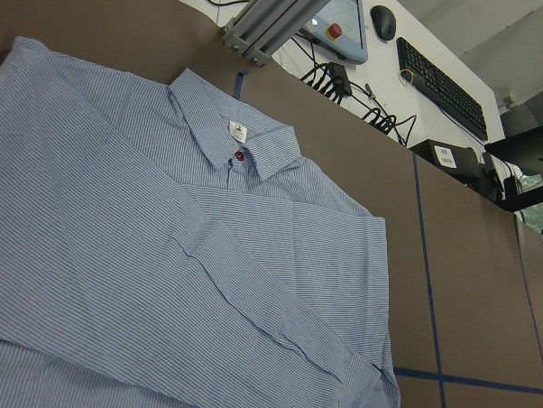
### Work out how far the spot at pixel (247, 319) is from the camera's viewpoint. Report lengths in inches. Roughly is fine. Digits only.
17

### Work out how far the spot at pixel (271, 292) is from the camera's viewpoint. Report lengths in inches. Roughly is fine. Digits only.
18

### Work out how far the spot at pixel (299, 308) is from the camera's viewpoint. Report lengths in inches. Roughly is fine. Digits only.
19

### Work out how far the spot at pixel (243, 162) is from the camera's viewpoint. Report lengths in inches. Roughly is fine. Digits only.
20

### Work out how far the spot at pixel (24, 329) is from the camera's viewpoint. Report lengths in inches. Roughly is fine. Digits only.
12

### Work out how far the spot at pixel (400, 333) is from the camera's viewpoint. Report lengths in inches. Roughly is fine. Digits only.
24

